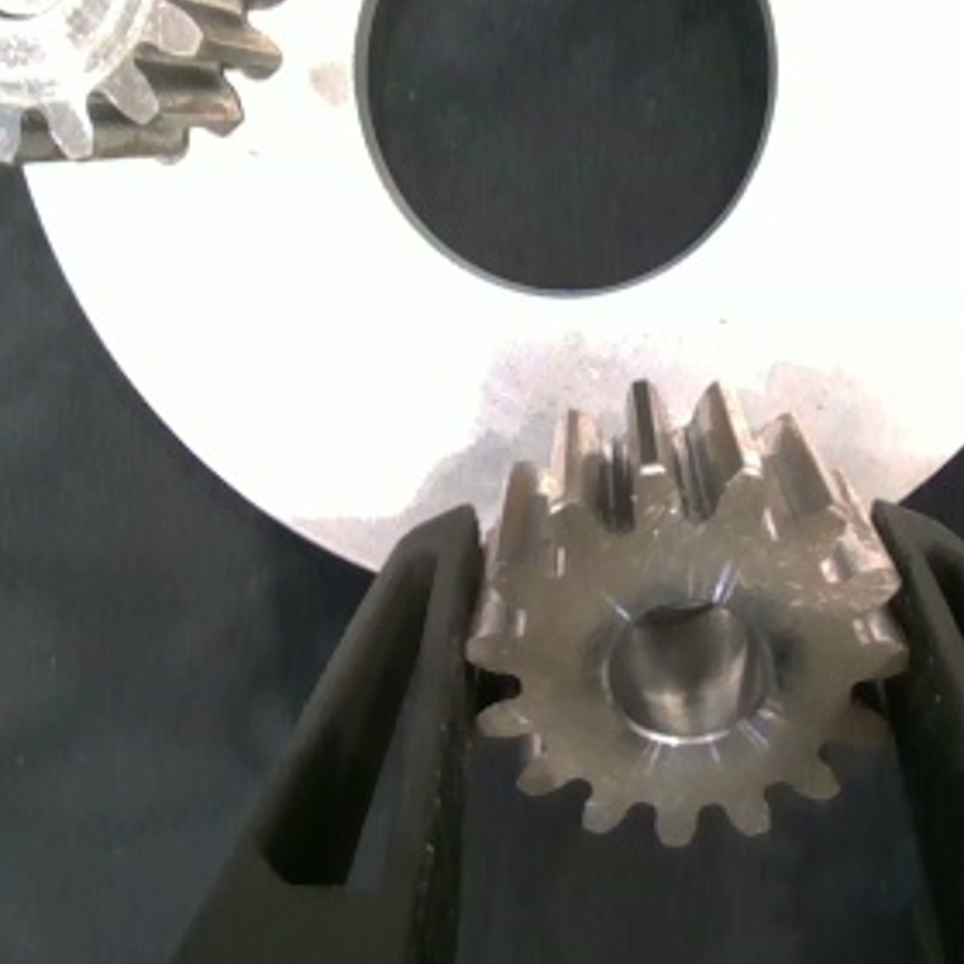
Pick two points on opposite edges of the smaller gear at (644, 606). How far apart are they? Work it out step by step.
Real span: about 3.9 cm
Edges: (489, 575), (904, 658)
Span in the image = sqrt((904 - 489)^2 + (658 - 575)^2) = 423 px
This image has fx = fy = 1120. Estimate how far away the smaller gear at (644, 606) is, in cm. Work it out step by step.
Depth = focal length * real span / span in the image = 1120 * 3.9 / 423 = 10.3 cm
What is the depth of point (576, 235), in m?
0.144
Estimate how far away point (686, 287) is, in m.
0.140
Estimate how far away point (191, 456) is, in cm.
16.1
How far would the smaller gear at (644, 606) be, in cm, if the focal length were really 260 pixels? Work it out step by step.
Depth = focal length * real span / span in the image = 260 * 3.9 / 423 = 2.4 cm
